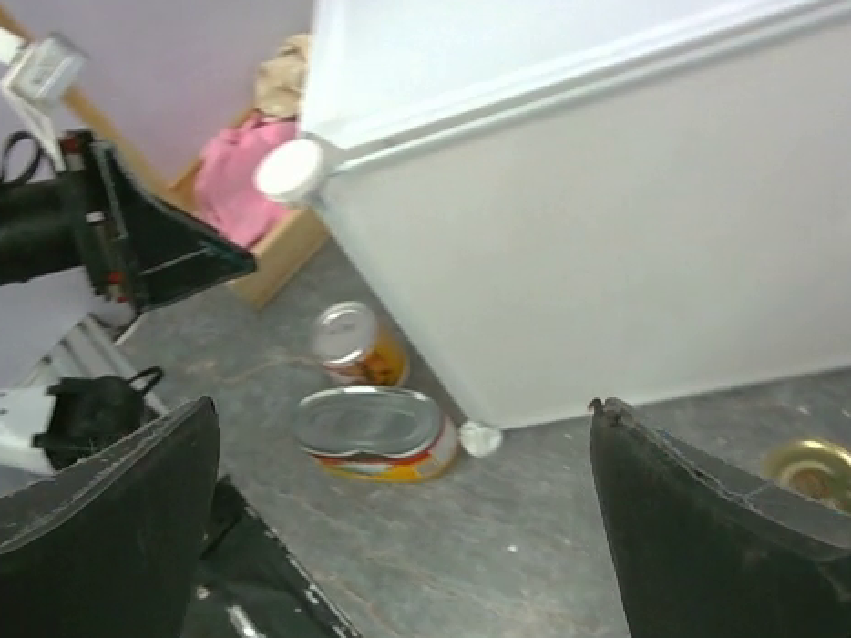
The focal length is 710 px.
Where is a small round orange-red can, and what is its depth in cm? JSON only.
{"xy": [359, 350], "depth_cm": 58.8}
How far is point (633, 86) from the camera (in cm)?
30.2
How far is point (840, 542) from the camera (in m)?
0.077
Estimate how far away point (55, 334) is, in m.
0.881
